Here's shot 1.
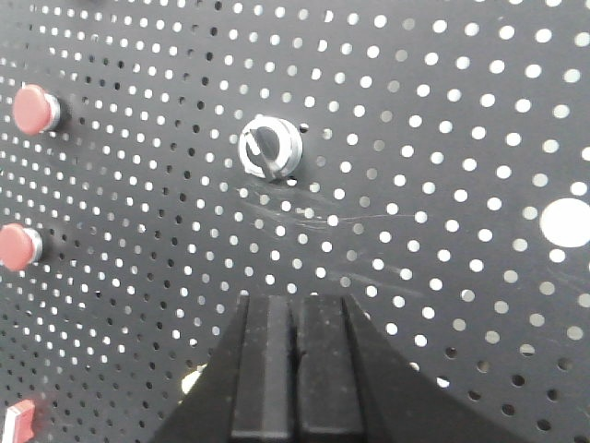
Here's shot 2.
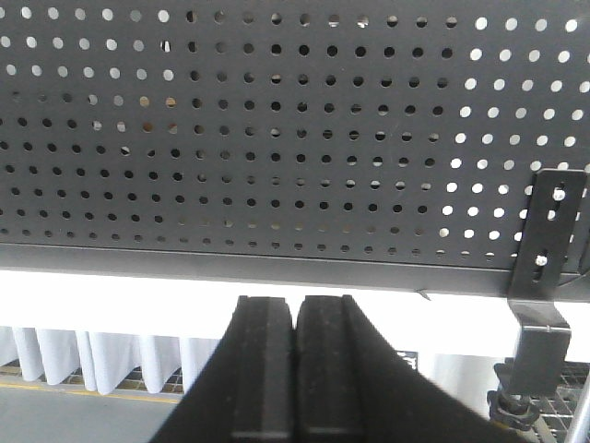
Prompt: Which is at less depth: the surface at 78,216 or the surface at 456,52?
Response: the surface at 456,52

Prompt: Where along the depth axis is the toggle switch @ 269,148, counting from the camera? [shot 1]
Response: 10.5 inches

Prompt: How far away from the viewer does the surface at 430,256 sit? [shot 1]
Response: 9.8 inches

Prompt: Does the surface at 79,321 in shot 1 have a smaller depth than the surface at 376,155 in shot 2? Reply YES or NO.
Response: NO

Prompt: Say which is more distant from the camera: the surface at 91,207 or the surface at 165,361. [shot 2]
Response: the surface at 165,361

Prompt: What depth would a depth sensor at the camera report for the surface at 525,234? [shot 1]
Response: 9.0 inches

